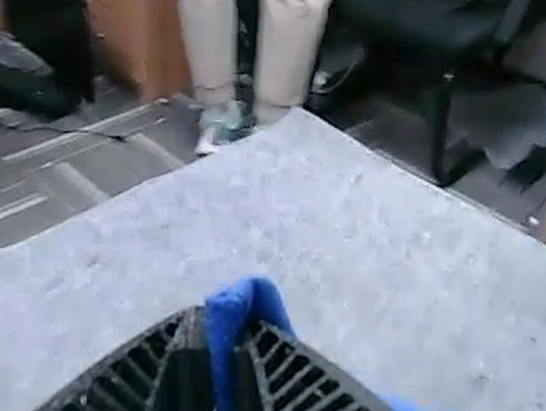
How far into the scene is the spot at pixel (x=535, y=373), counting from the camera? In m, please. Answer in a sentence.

The distance between the lens and the spot at pixel (x=535, y=373) is 0.43 meters.

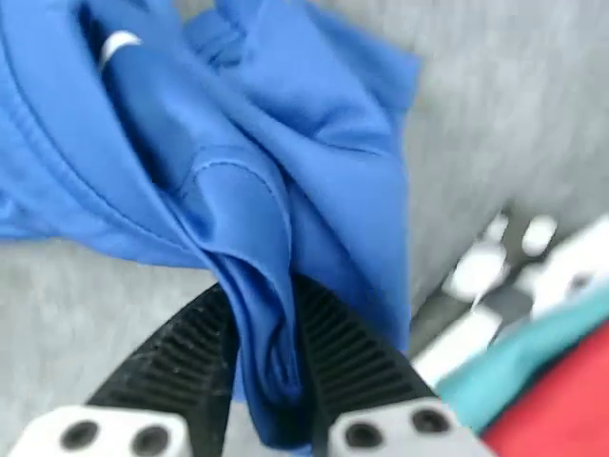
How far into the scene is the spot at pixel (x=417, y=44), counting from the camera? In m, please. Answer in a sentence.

The distance between the lens and the spot at pixel (x=417, y=44) is 0.15 meters.

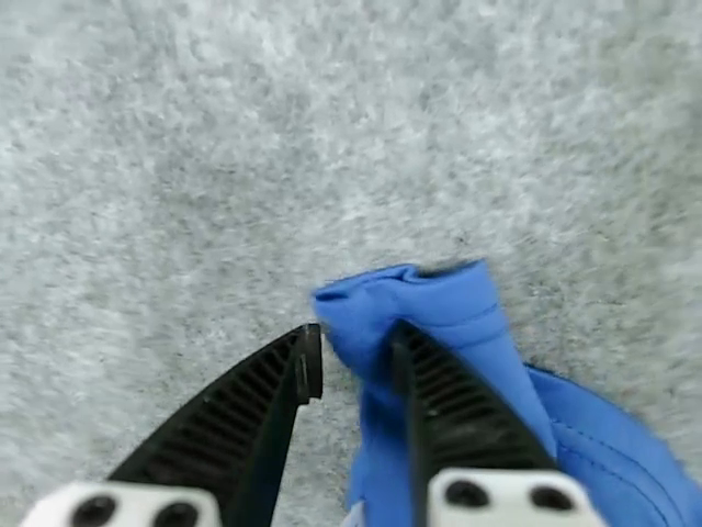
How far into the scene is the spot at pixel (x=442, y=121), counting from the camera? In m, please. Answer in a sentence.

The distance between the lens and the spot at pixel (x=442, y=121) is 0.10 meters.

